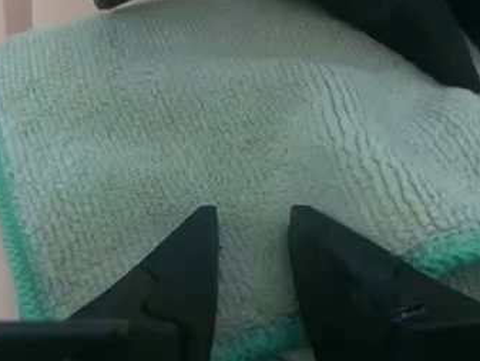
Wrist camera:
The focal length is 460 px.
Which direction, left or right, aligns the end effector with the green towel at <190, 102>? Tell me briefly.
For the green towel at <190, 102>, it's left.
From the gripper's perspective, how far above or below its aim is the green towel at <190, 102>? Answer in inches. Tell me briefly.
Target offset 0.6 inches up.
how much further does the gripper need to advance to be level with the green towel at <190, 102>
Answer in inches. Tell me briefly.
About 1.8 inches.
